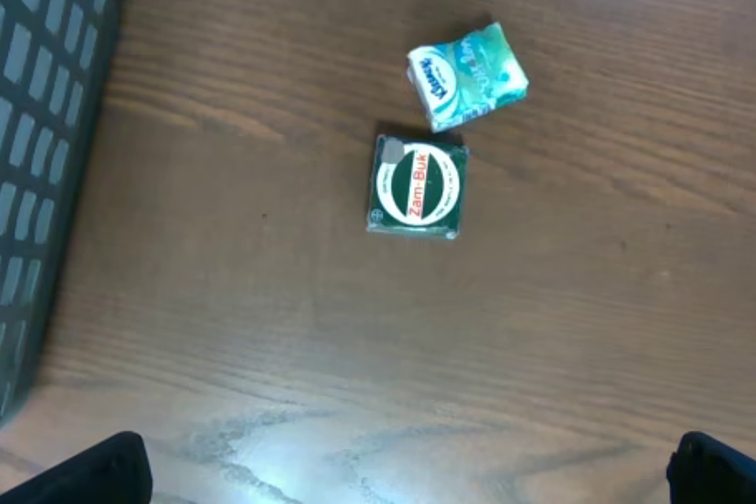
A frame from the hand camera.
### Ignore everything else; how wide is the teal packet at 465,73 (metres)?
0.070 metres

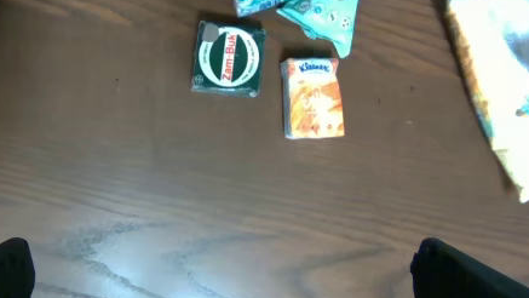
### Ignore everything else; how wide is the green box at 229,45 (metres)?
0.061 metres

